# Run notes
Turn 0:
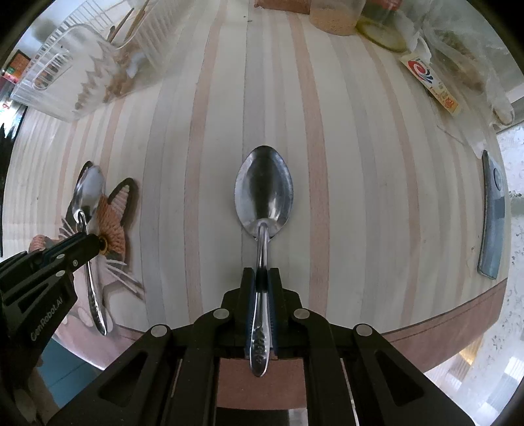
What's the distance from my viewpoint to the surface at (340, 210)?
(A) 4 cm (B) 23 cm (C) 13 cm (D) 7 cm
(C)
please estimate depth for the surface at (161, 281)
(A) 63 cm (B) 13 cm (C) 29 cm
(B)
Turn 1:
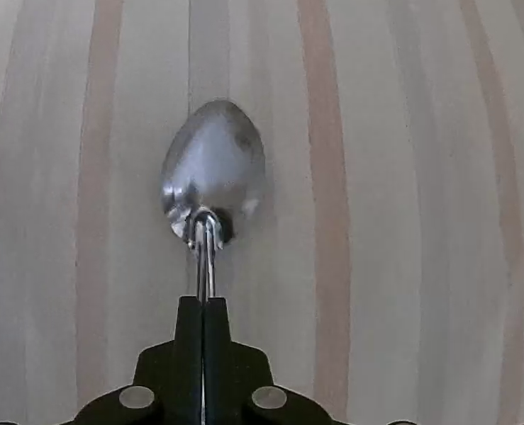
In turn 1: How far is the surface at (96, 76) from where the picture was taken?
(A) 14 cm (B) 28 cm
(A)
